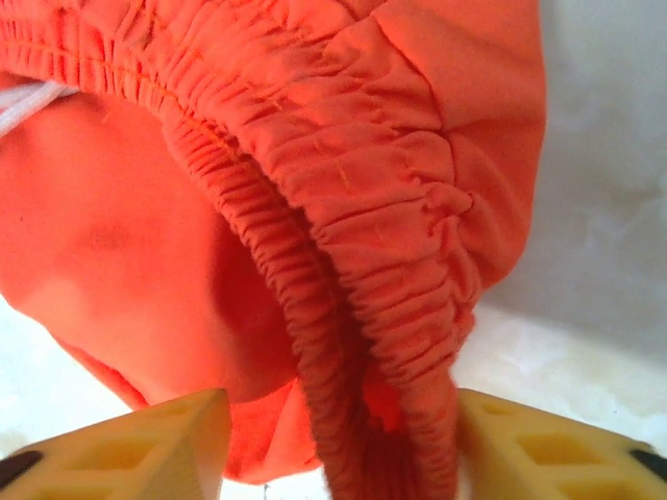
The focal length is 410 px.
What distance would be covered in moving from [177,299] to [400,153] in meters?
0.062

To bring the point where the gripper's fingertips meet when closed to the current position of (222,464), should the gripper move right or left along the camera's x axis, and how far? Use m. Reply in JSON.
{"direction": "left", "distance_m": 0.024}

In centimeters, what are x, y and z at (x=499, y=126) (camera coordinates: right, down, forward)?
(3.8, -2.9, 9.3)

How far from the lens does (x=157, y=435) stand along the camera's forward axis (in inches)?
2.74

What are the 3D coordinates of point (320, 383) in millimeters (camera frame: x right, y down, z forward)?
(-2, 24, 77)

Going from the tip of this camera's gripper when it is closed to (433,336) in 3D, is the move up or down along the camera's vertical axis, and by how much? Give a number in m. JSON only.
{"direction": "up", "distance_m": 0.020}

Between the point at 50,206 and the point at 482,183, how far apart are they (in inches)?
4.84

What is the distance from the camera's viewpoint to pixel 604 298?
11.0 centimetres

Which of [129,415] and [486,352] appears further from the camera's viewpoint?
[486,352]

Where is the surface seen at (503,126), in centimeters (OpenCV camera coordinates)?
(3.9, -2.9, 9.4)

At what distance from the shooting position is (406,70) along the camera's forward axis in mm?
86

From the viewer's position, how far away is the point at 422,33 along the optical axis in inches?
3.43

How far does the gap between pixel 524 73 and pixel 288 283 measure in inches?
2.86

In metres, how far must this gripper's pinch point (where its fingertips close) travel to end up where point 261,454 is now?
0.031

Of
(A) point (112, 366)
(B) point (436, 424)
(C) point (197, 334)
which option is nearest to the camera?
(B) point (436, 424)

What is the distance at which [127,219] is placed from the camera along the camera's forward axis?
11.3 centimetres

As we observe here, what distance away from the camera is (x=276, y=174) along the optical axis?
75 mm

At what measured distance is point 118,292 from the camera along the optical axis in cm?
10.6

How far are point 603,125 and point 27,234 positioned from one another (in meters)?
0.164

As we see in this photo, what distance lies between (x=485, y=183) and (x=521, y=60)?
0.030 meters

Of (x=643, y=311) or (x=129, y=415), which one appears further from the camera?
(x=643, y=311)

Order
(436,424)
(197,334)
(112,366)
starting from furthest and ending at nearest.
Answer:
(112,366) → (197,334) → (436,424)

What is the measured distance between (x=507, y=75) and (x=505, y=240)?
0.123ft

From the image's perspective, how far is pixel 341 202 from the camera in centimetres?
7.4

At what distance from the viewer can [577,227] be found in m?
0.109

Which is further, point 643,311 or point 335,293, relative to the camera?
point 643,311

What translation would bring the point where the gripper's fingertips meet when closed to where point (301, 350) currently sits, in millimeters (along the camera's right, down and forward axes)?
(-7, -17, -16)
